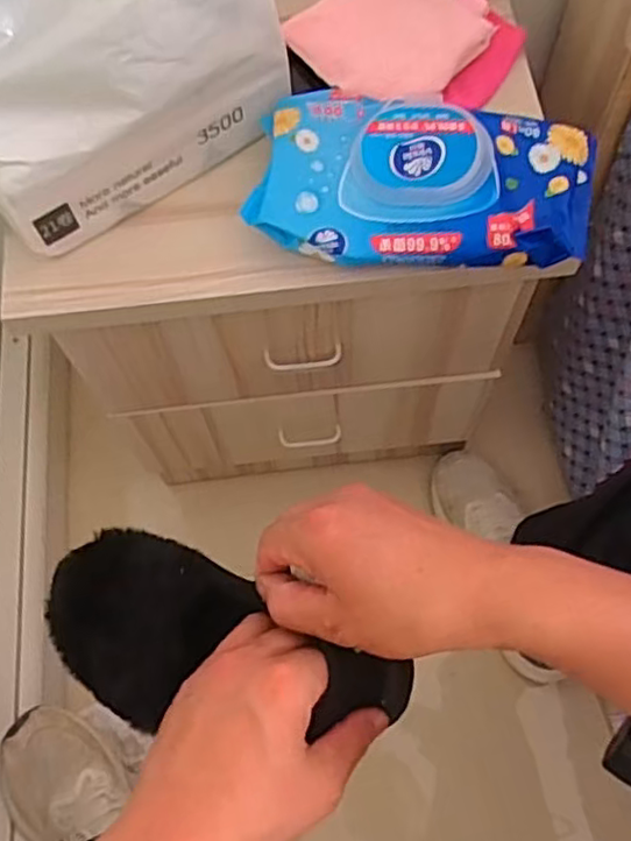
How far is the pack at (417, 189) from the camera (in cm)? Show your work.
Edge pixels: (244, 201), (588, 237)
Physical size ≈ 25.0 cm
Size in pixels = √((588 - 244)² + (237 - 201)²) = 346 px
Focal length ≈ 740 px
Depth = focal length · physical size / size in pixels = 740 · 25.0 / 346 = 53.5 cm
